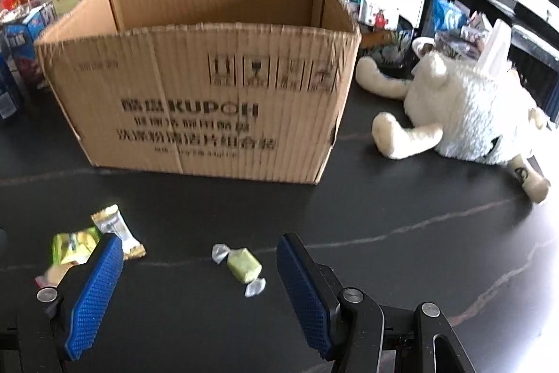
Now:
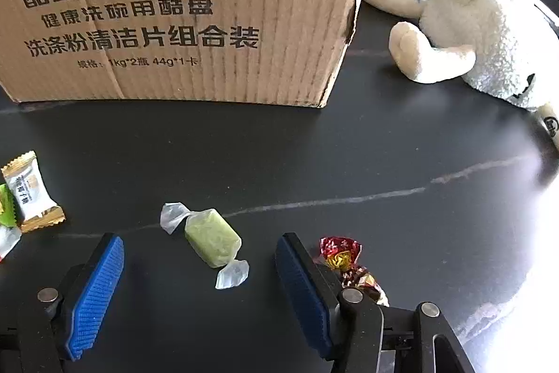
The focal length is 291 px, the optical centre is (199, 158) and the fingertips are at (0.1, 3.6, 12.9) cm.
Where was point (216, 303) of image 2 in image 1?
[244, 305]
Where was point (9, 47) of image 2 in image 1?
[101, 129]
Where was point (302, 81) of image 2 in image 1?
[302, 169]
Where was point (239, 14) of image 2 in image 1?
[265, 132]
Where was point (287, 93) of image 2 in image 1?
[292, 175]
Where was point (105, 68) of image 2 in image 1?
[174, 154]
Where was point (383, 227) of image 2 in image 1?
[353, 262]
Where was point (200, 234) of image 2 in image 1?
[236, 263]
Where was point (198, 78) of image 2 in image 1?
[236, 165]
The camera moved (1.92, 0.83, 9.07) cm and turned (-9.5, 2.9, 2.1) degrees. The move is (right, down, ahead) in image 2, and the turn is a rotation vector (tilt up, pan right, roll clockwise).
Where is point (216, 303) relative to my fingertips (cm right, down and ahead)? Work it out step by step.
Match in image 1: (244, 305)
Lens distortion: too large to triangulate
Estimated depth ≈ 11.8 cm
Right of the camera ≈ 0.8 cm
Down from the camera ≈ 6.5 cm
Offset = (right, down, depth) - fingertips = (0.8, 6.5, 11.8) - (0.1, 3.6, 12.9) = (0.7, 2.9, -1.1) cm
Is that point where the fingertips would close? no
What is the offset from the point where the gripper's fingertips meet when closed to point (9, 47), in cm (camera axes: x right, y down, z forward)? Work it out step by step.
Match in image 1: (101, 129)
Lens distortion: too large to triangulate
Estimated depth ≈ 14.4 cm
Right of the camera ≈ -12.0 cm
Down from the camera ≈ -7.0 cm
Offset = (right, down, depth) - fingertips = (-12.0, -7.0, 14.4) - (0.1, 3.6, 12.9) = (-12.1, -10.6, 1.5) cm
Is that point where the fingertips would close? no
